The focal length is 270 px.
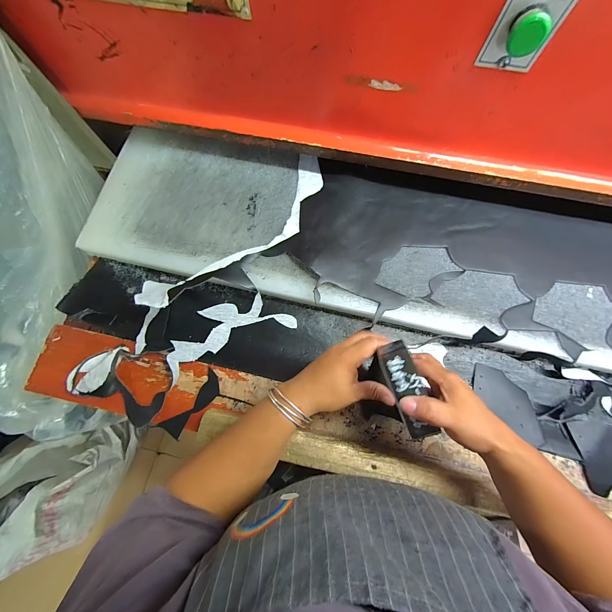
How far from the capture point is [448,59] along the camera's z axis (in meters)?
0.31

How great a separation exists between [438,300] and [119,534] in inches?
19.20

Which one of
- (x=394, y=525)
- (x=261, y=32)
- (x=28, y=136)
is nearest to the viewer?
(x=394, y=525)

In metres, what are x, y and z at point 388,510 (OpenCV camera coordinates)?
(0.068, 0.171, 0.221)

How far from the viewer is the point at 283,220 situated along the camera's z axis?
1.571 feet

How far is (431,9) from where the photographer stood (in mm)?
273

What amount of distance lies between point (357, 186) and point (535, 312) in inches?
14.38

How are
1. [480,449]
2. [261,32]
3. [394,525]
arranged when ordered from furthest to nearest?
1. [261,32]
2. [480,449]
3. [394,525]

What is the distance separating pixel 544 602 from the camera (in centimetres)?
17.1

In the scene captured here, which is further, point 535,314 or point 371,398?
point 535,314

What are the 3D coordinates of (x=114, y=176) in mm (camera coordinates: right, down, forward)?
(-356, -240, 493)

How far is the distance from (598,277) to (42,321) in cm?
96.7

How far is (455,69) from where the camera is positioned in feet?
1.04

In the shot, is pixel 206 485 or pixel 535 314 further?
pixel 535 314

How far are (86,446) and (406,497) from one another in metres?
1.29

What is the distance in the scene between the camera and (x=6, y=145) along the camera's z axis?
0.40 meters

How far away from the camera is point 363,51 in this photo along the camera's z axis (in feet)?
1.05

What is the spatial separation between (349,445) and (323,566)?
0.710 ft

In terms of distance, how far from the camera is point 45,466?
989 mm

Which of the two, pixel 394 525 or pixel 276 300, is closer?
pixel 394 525

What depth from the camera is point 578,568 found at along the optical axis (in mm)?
246

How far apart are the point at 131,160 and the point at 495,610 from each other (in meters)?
0.72

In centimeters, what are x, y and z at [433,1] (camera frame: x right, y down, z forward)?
(12.9, -30.7, 26.7)
